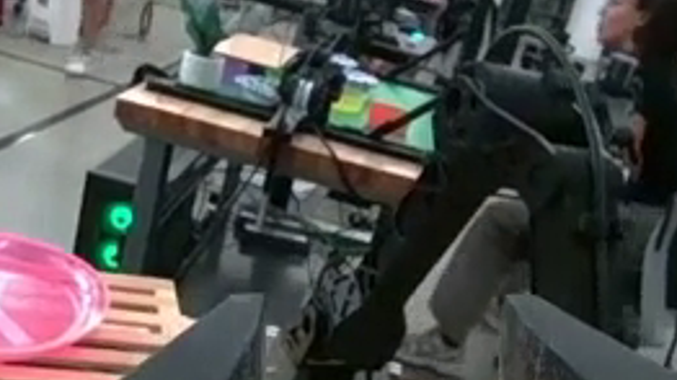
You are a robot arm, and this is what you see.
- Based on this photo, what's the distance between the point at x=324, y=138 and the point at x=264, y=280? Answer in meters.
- It comes to 1.025 m.
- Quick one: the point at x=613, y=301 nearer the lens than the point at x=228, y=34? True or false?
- True
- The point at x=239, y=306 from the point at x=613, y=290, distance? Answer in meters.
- About 0.420 m apart.
